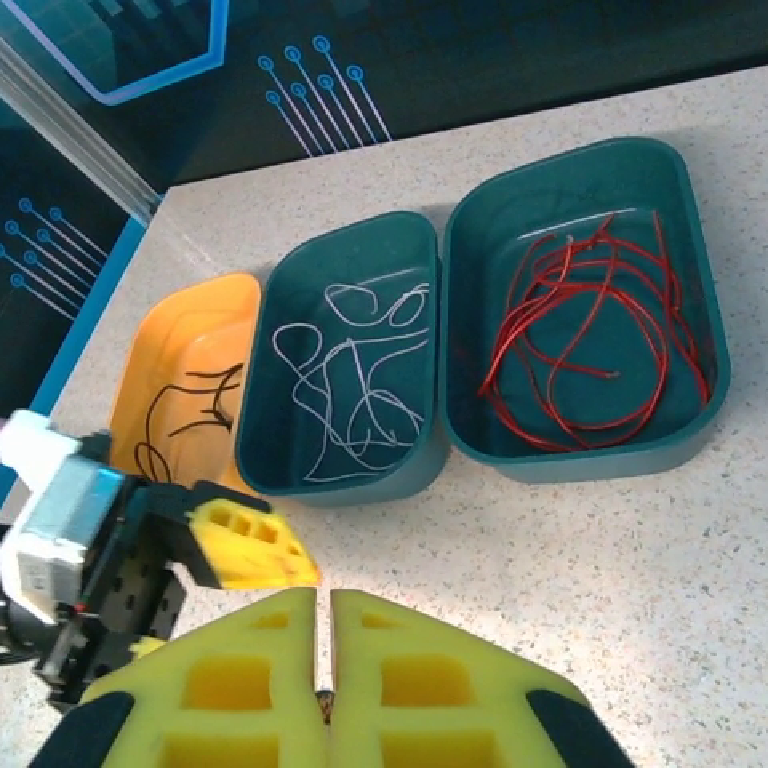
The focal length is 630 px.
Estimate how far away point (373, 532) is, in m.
0.466
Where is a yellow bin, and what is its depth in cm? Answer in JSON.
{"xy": [180, 396], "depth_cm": 65.3}
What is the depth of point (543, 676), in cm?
6.5
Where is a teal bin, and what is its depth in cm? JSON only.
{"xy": [631, 180], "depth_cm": 45.3}
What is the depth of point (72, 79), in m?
0.776
